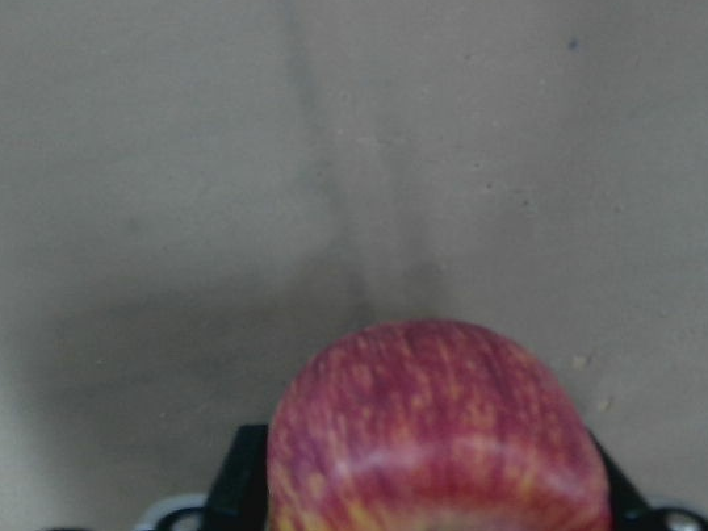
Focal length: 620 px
So how far away from us is the apple at [438, 444] in this picture? Reply in plain English.
The z-distance from the camera to the apple at [438, 444] is 10.1 cm.
Depth to the surface at [515, 103], please. Reply in plain English.
Seen from the camera, the surface at [515, 103] lies at a depth of 14.0 cm.
What's the z-distance of the surface at [65, 522] from the camera? Reply in plain English.
Relative to the camera, the surface at [65, 522] sits at a depth of 17.4 cm.
